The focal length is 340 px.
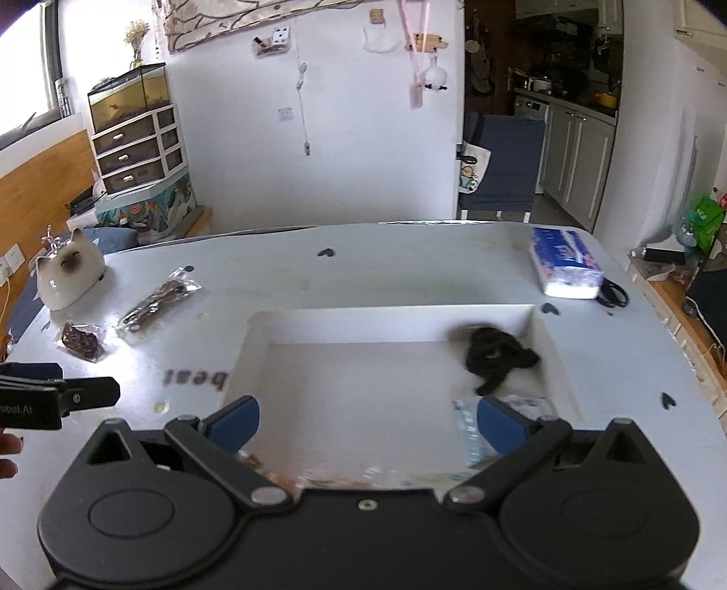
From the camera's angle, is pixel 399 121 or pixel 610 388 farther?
pixel 399 121

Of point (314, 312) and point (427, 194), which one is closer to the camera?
point (314, 312)

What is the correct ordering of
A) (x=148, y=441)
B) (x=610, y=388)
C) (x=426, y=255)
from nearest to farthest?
(x=148, y=441)
(x=610, y=388)
(x=426, y=255)

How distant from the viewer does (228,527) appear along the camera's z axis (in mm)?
45

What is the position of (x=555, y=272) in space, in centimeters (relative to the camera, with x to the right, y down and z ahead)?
(25.5, -5.9, 41.5)

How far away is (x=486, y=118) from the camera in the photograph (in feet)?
3.855

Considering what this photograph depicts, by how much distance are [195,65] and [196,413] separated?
4.441 ft

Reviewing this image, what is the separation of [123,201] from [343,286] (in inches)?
44.71

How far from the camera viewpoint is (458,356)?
1.206ft

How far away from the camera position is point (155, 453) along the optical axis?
0.074 metres

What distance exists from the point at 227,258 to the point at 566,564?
613mm

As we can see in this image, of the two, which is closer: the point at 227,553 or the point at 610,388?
the point at 227,553

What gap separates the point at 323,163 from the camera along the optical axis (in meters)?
1.277

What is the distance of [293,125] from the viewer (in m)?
1.162

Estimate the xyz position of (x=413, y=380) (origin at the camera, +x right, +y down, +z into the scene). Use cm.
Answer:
(4.5, 6.8, 34.9)

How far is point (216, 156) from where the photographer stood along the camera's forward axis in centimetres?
122.4

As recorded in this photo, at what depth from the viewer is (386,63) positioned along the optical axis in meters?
0.995

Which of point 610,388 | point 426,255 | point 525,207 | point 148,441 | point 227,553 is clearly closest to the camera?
point 227,553

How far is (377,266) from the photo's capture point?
20.20 inches

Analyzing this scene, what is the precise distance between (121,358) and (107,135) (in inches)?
45.22

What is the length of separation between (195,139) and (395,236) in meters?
1.159

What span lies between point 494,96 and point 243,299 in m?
3.431

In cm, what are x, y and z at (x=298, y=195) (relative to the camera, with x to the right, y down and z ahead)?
(-31.0, -51.6, 136.9)
